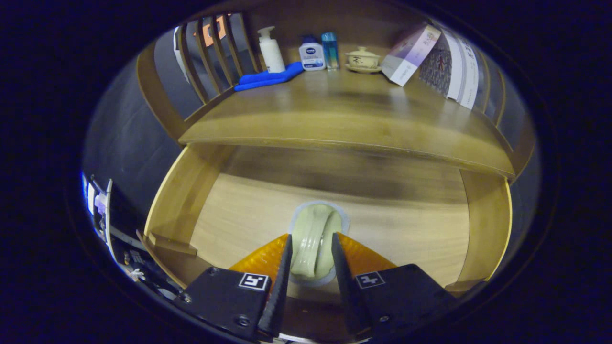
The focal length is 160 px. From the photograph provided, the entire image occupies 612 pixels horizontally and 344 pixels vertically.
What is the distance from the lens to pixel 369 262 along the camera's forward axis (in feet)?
0.275

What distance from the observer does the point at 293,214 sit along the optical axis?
0.221 metres

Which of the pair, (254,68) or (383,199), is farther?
(254,68)

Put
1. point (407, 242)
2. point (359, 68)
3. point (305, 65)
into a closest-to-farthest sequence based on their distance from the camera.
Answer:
point (407, 242), point (359, 68), point (305, 65)

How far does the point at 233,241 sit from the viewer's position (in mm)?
203

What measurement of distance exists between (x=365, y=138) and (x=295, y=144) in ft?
0.202

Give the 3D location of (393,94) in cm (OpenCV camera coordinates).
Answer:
(12.6, -14.5, 17.9)

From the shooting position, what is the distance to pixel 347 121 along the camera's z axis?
0.144 meters

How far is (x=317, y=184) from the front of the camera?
0.809 feet

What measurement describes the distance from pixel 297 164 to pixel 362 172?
11.4 cm

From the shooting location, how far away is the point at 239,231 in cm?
21.3

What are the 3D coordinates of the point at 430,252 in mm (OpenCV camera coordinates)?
(179, 127, 155)

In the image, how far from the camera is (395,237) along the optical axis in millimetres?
182

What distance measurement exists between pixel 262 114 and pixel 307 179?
135 mm

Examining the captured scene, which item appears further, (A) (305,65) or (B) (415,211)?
(A) (305,65)

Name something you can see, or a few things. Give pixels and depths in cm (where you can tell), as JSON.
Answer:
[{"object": "white pump bottle", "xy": [270, 50]}, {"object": "folded blue cloth", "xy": [269, 78], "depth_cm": 25.5}, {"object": "wooden countertop", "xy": [344, 114], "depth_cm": 15.3}, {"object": "leaning box", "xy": [410, 53]}, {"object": "blue clear bottle", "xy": [330, 49]}, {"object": "saucer", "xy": [364, 70], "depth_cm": 24.5}]

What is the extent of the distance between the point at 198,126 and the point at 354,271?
304 mm

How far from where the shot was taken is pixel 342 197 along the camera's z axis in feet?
0.749
